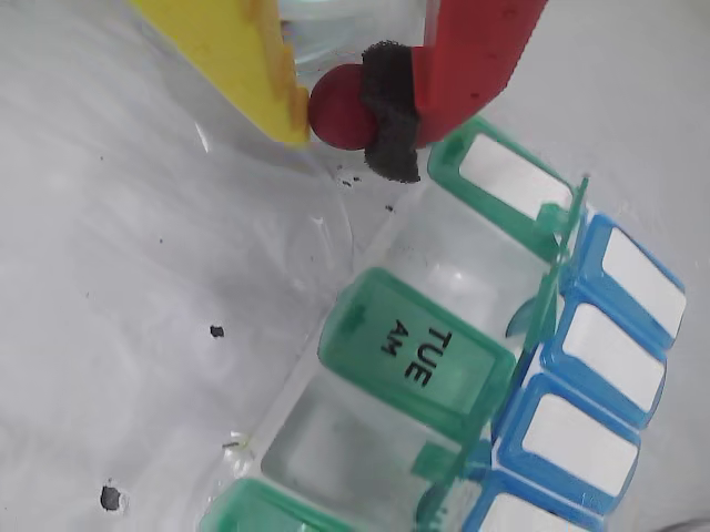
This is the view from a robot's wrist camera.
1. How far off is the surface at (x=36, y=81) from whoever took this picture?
0.129 meters
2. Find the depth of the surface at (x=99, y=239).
0.130 meters
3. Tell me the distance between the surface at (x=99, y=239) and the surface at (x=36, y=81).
0.085 meters
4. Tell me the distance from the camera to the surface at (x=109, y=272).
0.129 meters
